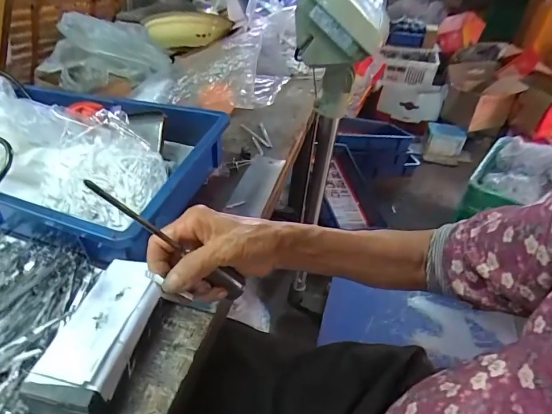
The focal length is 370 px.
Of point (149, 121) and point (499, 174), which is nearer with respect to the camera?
point (149, 121)

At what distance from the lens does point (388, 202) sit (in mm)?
1833

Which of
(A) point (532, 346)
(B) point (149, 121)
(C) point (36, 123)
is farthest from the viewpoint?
(B) point (149, 121)

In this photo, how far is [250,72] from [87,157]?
0.32 m

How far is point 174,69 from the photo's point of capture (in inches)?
32.61

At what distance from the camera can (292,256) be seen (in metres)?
0.33

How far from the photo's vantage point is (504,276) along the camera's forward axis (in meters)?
0.31

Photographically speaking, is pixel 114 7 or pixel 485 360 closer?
pixel 485 360

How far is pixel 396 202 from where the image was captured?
1858 mm

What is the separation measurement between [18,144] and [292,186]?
2.775ft

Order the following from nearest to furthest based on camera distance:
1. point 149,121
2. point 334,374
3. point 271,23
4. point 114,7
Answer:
point 334,374 → point 149,121 → point 271,23 → point 114,7

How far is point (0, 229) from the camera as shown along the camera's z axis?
18.12 inches

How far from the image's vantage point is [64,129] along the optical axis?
50.9 centimetres

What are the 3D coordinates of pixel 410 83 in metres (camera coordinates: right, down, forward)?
(0.787, -0.735, 2.324)

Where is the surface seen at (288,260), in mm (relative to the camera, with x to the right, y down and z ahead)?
(10, 48, 336)

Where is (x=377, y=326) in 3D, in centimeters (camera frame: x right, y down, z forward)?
(27.7, 33.3, 105.5)

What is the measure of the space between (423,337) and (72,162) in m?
0.98

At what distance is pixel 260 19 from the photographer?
104.5 cm

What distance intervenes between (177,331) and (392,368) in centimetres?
23.6

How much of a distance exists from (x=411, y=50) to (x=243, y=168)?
7.209 ft

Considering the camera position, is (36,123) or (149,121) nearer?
(36,123)

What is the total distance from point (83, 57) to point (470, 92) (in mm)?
2010

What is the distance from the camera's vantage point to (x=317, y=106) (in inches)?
32.60
